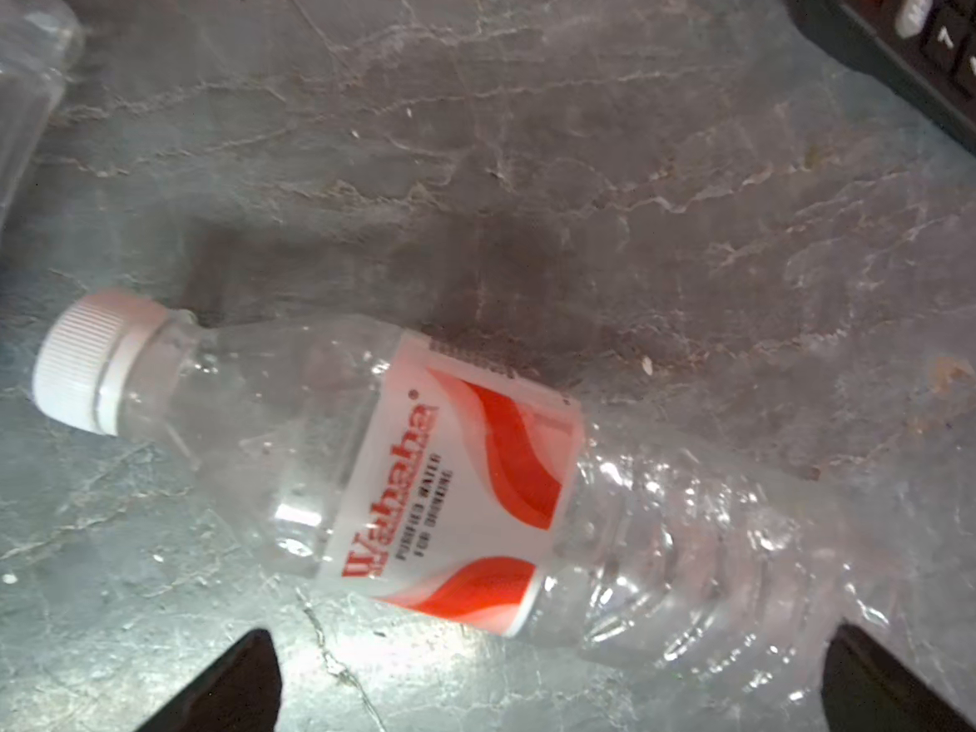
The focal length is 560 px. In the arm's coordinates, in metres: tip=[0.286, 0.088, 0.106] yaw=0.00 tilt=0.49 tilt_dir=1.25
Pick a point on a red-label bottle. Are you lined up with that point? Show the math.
Red-label bottle: at (448, 489)
Going straight down, the gripper lands at: (512, 577)
Offset right in the picture ≈ -0.014 m
Offset up in the picture ≈ 0.019 m
Picture right, in the arm's axes = (cos(yaw), sin(yaw)) = (cos(0.00), sin(0.00)) = (1.000, 0.000)
Picture up, in the arm's axes = (-sin(yaw), cos(yaw)) = (0.000, 1.000)
Move = offset right × picture right + offset up × picture up = -0.014 × (1.000, 0.000) + 0.019 × (0.000, 1.000) = (-0.014, 0.019) m
New position = tip + move = (0.286, 0.088) + (-0.014, 0.019) = (0.272, 0.107) m
Length of the move = √((-0.014)² + 0.019²) = 0.024 m
Lined up (within 0.02 m)? 0.024 ≥ 0.02, so no
